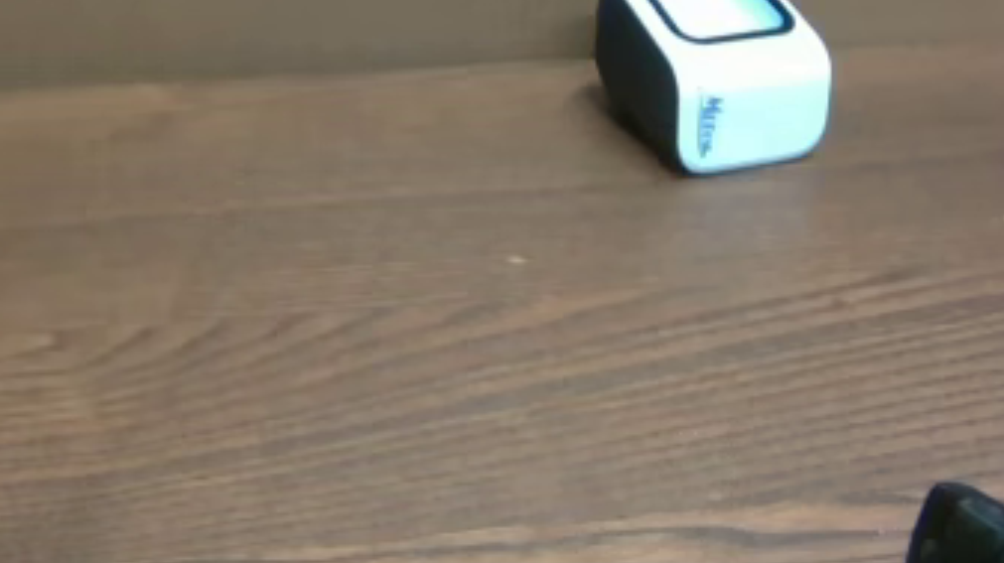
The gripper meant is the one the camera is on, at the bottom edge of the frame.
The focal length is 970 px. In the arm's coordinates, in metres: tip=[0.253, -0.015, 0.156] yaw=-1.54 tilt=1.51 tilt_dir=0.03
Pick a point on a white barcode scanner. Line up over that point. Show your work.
White barcode scanner: pixel (713, 58)
Where the gripper would land: below the picture
Gap right in the picture ~ 0.168 m
Gap up in the picture ~ 0.386 m
Picture right, in the arm's axes = (cos(yaw), sin(yaw)) = (cos(-1.54), sin(-1.54)) = (0.031, -1.000)
Picture up, in the arm's axes = (-sin(yaw), cos(yaw)) = (1.000, 0.031)
Move = gap right * picture right + gap up * picture up = 0.168 * (0.031, -1.000) + 0.386 * (1.000, 0.031) = (0.391, -0.156) m
Target = tip + move = (0.253, -0.015) + (0.391, -0.156) = (0.644, -0.171) m
Distance to move = sqrt(0.391**2 + (-0.156)**2) = 0.421 m
Lined up before the move (within 0.02 m)? 0.421 >= 0.02, so no
